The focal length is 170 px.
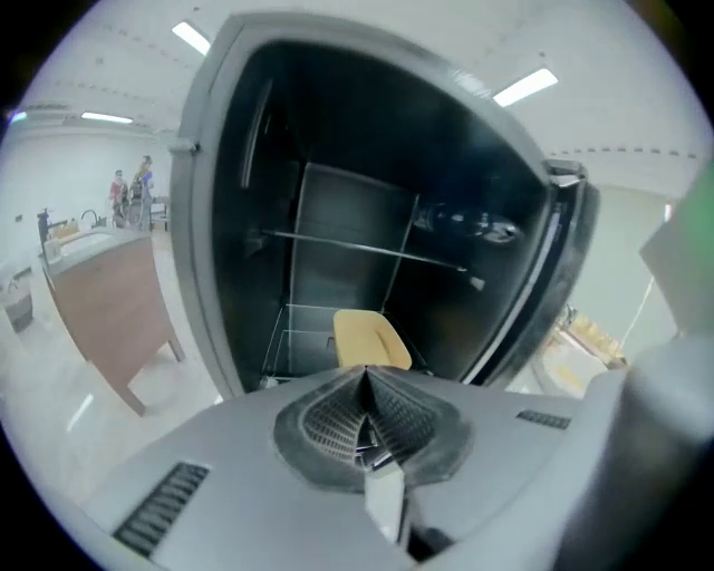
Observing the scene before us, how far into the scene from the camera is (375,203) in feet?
1.24

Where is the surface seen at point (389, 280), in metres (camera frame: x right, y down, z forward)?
(0.089, -0.013, 0.478)

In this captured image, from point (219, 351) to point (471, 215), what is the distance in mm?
335

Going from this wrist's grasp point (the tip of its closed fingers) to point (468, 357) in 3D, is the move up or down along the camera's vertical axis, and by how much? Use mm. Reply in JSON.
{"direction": "down", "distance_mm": 63}

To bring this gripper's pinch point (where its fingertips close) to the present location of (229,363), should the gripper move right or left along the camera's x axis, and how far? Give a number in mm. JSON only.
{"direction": "left", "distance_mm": 127}

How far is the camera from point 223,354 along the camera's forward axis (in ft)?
0.39

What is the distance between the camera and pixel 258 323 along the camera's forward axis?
8.12 inches

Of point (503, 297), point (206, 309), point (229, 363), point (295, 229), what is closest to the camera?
point (206, 309)

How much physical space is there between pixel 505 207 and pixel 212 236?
0.973 feet

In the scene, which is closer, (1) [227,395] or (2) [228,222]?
(2) [228,222]

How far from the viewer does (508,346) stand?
179 mm

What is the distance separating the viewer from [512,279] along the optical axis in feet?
0.58

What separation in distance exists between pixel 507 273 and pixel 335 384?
0.799 ft

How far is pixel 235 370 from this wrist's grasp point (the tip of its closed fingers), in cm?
13.1

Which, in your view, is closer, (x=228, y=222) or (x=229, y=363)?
(x=228, y=222)

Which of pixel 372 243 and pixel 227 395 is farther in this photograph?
pixel 372 243

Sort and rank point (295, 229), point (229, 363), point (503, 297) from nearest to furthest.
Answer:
point (229, 363)
point (503, 297)
point (295, 229)

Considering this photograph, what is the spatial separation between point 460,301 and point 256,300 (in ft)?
1.00

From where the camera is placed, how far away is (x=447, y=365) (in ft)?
0.88

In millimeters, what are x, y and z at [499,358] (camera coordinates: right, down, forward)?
(200, 105, 188)

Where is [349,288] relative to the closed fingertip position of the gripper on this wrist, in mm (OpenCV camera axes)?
(-33, -45, 351)

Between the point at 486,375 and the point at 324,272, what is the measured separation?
40.0 centimetres

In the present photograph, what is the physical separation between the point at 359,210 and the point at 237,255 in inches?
12.33

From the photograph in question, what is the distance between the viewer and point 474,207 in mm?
200

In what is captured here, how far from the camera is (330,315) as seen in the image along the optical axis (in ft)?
1.56

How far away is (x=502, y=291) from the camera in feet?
0.62

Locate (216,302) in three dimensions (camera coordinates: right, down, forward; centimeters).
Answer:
(-10.3, 1.3, 10.1)
